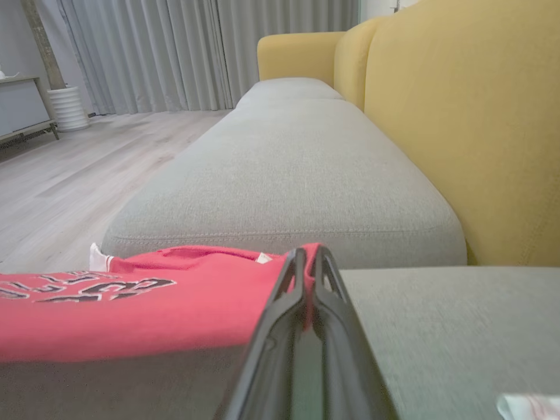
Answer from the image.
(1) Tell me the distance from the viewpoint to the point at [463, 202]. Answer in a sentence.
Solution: The point at [463, 202] has a depth from the camera of 0.45 m.
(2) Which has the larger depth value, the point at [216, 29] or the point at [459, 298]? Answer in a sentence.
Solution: Between the point at [216, 29] and the point at [459, 298], the object deeper in the scene is the point at [216, 29].
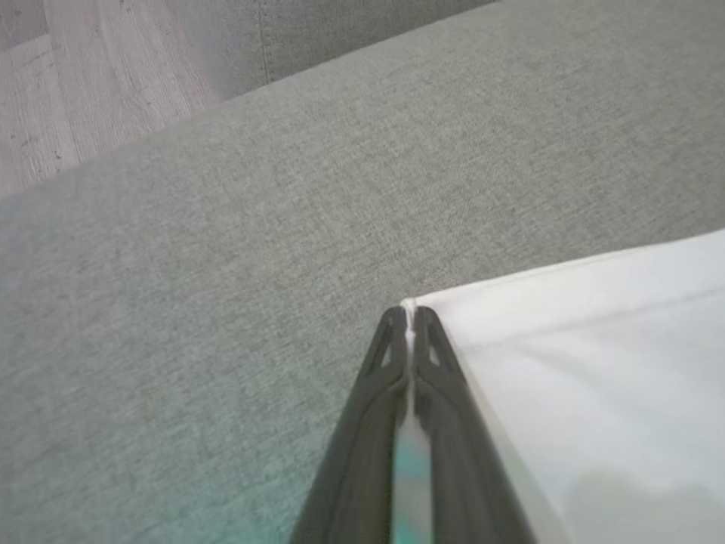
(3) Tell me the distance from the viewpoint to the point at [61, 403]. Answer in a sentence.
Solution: The point at [61, 403] has a depth from the camera of 0.12 m.
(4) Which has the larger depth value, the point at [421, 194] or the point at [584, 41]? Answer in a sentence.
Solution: Between the point at [421, 194] and the point at [584, 41], the object deeper in the scene is the point at [584, 41].
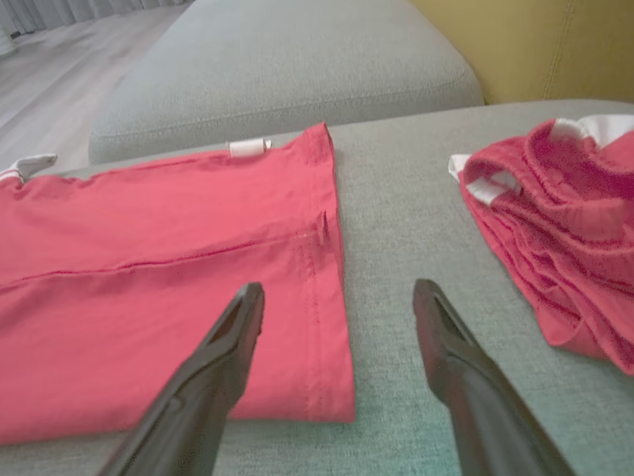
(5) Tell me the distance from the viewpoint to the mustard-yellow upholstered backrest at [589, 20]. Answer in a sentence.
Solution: The mustard-yellow upholstered backrest at [589, 20] has a depth from the camera of 0.38 m.
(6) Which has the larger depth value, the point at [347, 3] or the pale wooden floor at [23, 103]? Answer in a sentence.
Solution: Between the point at [347, 3] and the pale wooden floor at [23, 103], the object deeper in the scene is the pale wooden floor at [23, 103].
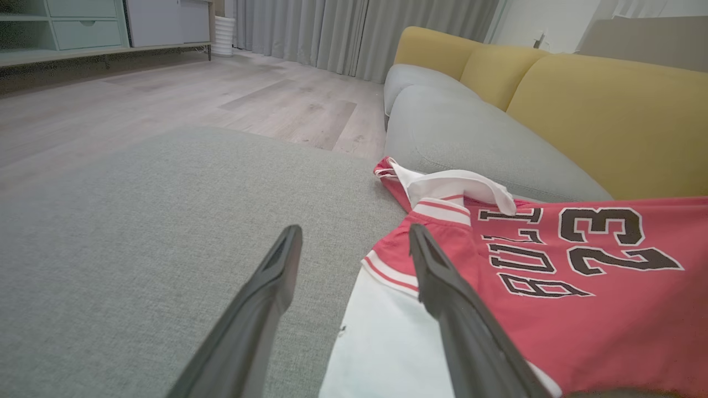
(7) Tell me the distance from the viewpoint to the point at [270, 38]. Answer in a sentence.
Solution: The point at [270, 38] has a depth from the camera of 3.29 m.
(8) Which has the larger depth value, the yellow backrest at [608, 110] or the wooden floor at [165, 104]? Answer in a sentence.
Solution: Between the yellow backrest at [608, 110] and the wooden floor at [165, 104], the object deeper in the scene is the wooden floor.
